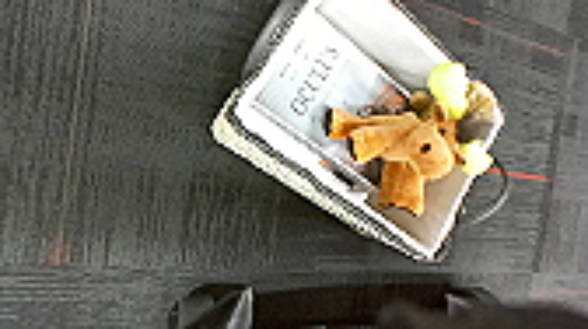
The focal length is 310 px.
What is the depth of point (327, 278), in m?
0.628
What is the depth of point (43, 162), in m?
0.455
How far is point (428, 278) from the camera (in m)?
0.715
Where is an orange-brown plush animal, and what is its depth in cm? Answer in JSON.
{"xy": [411, 141], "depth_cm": 38.9}
